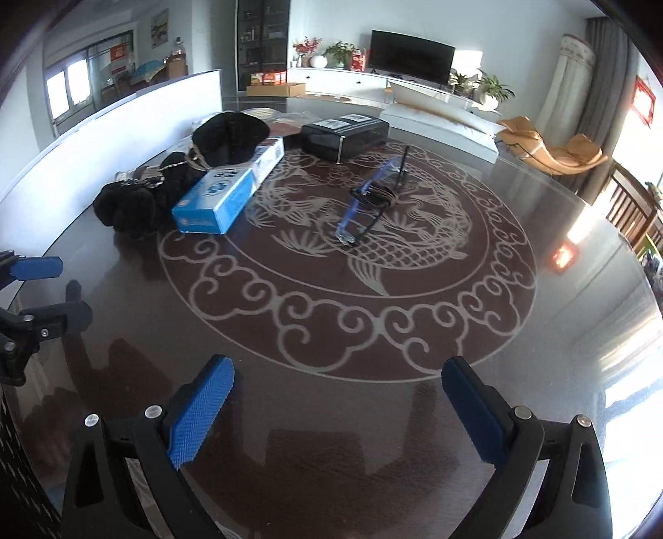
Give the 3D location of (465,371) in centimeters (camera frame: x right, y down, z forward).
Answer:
(5.5, 3.7, 9.4)

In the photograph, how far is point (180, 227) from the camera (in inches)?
6.37

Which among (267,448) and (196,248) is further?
(196,248)

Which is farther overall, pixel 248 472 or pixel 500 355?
pixel 500 355

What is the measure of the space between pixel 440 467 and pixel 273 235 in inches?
6.91

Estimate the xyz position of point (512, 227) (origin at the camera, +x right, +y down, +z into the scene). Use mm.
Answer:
(186, -61, 217)

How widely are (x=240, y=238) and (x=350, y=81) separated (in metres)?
2.91

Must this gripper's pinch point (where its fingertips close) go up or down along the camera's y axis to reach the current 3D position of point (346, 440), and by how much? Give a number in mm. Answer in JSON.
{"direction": "down", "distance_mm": 34}

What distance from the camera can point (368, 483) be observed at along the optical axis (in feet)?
0.29

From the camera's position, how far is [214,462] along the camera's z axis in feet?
0.28

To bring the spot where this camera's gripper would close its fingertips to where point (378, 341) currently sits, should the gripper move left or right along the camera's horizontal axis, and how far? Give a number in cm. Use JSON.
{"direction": "right", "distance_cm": 2.2}

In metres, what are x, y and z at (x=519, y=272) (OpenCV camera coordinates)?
(0.155, -0.010, 0.176)

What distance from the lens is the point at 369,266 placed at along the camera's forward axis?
164 millimetres

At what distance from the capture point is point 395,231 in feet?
0.62

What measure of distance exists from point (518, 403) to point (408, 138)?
1.197 feet

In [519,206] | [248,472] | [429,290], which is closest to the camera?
[248,472]

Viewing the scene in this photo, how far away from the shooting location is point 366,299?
0.15m

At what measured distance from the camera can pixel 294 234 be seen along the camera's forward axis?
17.7 cm

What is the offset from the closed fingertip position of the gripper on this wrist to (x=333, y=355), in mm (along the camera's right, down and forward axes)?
(-2, -1, -3)

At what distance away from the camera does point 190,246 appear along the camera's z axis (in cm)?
16.4

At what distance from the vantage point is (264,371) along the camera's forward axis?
11.8 cm

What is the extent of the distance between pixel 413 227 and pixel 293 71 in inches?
125.40

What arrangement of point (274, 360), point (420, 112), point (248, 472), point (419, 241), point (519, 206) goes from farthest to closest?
point (420, 112) → point (519, 206) → point (419, 241) → point (274, 360) → point (248, 472)

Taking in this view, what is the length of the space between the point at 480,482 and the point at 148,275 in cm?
24.0

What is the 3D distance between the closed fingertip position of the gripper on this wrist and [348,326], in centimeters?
1.7
